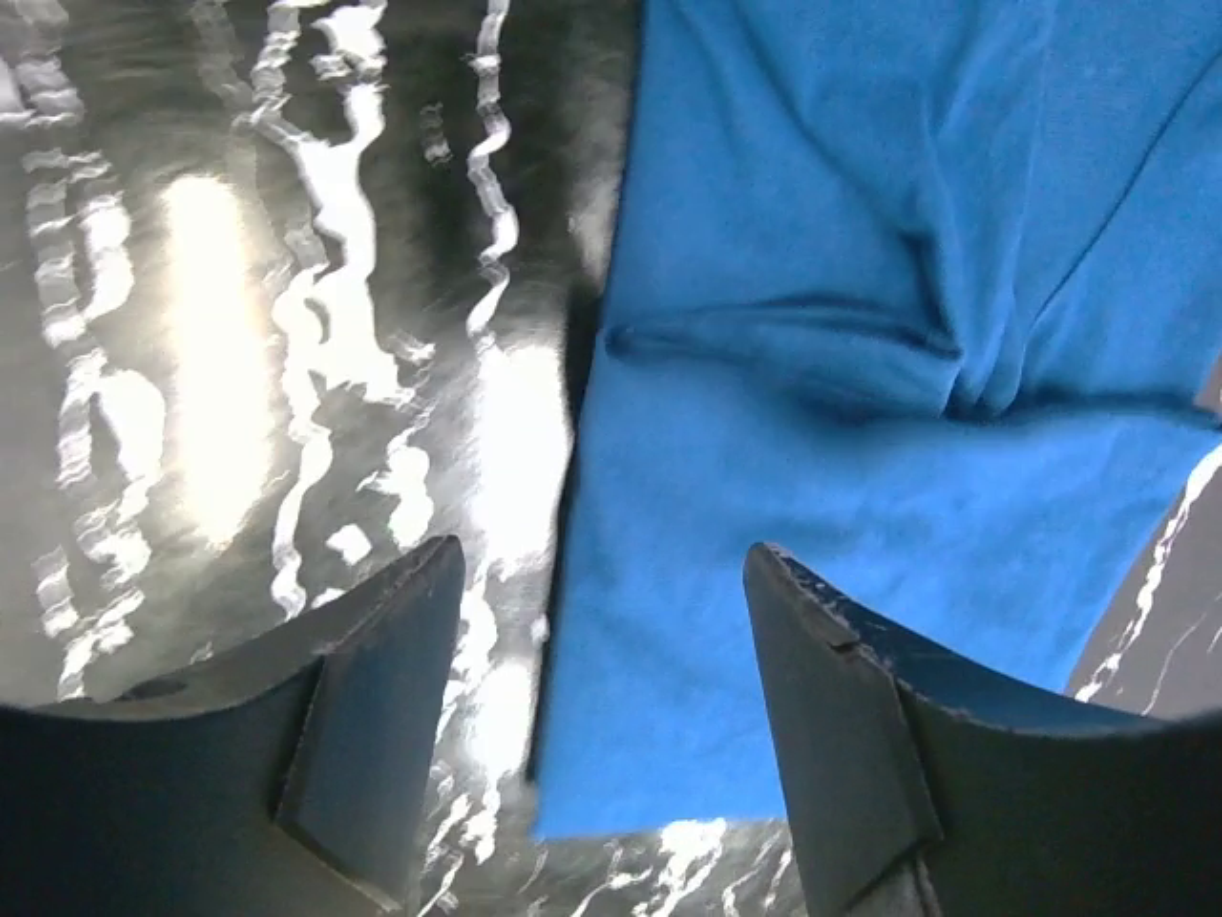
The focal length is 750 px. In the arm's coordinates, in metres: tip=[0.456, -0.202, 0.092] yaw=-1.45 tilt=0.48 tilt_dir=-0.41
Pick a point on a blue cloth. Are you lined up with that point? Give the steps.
Blue cloth: pixel (909, 342)
Where the gripper would land: (540, 420)
Gap right in the picture ≈ 0.102 m
Gap up in the picture ≈ 0.023 m
Picture right, in the arm's axes = (cos(yaw), sin(yaw)) = (cos(-1.45), sin(-1.45)) = (0.121, -0.993)
Picture up, in the arm's axes = (-sin(yaw), cos(yaw)) = (0.993, 0.121)
Move = gap right × picture right + gap up × picture up = 0.102 × (0.121, -0.993) + 0.023 × (0.993, 0.121) = (0.035, -0.099) m
Goal = tip + move = (0.456, -0.202) + (0.035, -0.099) = (0.491, -0.301) m
Length of the move = √(0.035² + (-0.099)²) = 0.105 m
Lined up (within 0.02 m)? 0.105 ≥ 0.02, so no
